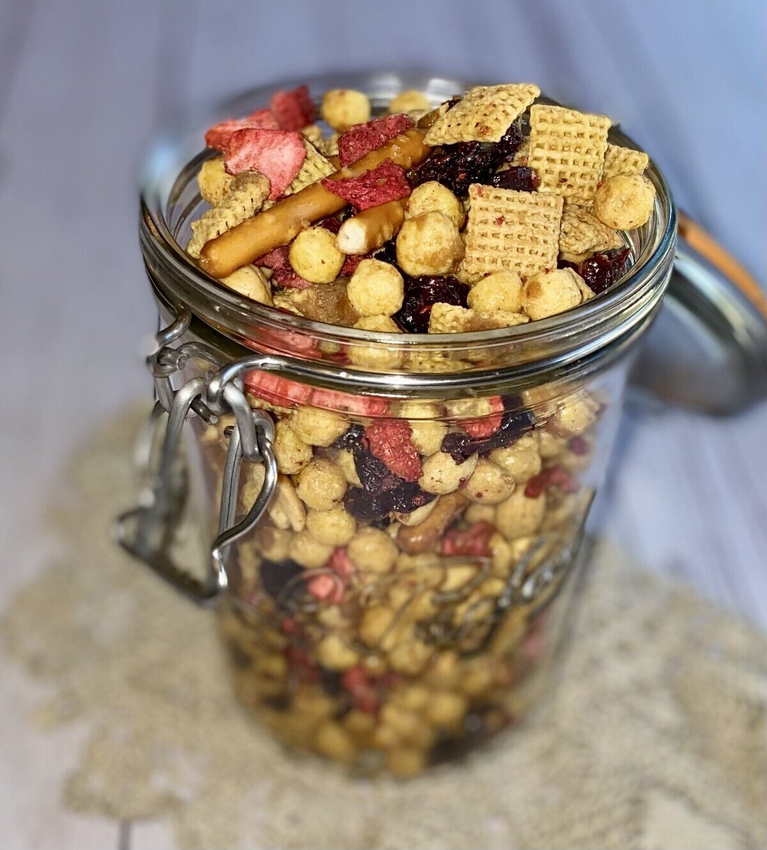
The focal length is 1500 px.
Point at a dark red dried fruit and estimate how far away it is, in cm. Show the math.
Pixel: (467, 161)
Endpoints: (411, 181), (521, 142)
Size in the image = √((521 − 411)² + (181 − 142)²) = 117 px
Physical size ≈ 2.2 cm
Distance from the camera = focal length × physical size ÷ size in the image = 1500 × 2.2 ÷ 117 = 28.2 cm
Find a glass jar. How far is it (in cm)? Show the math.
Pixel: (381, 488)
Endpoints: (269, 90), (447, 753)
Size in the image = √((447 − 269)² + (753 − 90)²) = 686 px
Physical size ≈ 13.8 cm
Distance from the camera = focal length × physical size ÷ size in the image = 1500 × 13.8 ÷ 686 = 30.2 cm
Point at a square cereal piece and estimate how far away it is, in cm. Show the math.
Pixel: (482, 114)
Endpoints: (424, 140), (539, 89)
Size in the image = √((539 − 424)² + (140 − 89)²) = 126 px
Physical size ≈ 2.4 cm
Distance from the camera = focal length × physical size ÷ size in the image = 1500 × 2.4 ÷ 126 = 28.6 cm
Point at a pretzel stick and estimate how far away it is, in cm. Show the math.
Pixel: (299, 209)
Endpoints: (202, 269), (424, 134)
Size in the image = √((424 − 202)² + (269 − 134)²) = 260 px
Physical size ≈ 4.9 cm
Distance from the camera = focal length × physical size ÷ size in the image = 1500 × 4.9 ÷ 260 = 28.3 cm
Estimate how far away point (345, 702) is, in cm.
34.0
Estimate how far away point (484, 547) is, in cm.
30.9
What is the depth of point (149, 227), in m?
0.286
